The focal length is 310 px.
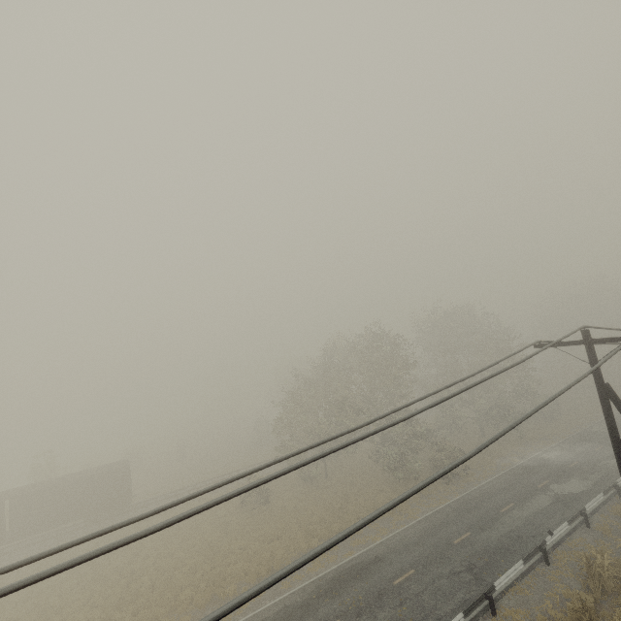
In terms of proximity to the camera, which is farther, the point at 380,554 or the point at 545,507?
the point at 545,507

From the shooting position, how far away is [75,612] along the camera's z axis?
1839 centimetres

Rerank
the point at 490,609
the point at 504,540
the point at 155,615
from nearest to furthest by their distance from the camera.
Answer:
the point at 490,609 → the point at 155,615 → the point at 504,540

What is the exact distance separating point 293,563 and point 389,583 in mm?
19257

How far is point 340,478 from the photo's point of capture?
32156mm

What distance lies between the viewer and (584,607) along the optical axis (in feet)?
43.7

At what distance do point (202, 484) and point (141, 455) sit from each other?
1846 centimetres

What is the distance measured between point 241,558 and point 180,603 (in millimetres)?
4373

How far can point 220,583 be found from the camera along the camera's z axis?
63.9ft

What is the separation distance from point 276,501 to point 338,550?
1010 centimetres

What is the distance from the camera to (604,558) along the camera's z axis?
48.6 feet

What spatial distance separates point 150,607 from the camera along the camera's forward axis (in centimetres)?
1855

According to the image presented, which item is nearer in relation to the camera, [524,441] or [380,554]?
[380,554]

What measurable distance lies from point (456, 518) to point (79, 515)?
33149 mm

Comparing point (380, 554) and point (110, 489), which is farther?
point (110, 489)

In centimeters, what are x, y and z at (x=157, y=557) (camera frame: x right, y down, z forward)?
(-1135, 1834, 2306)

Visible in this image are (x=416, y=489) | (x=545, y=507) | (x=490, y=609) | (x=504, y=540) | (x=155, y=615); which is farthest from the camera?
(x=545, y=507)

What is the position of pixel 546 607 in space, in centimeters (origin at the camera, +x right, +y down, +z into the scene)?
(1077, 1355, 1415)

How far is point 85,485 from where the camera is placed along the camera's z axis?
1176 inches
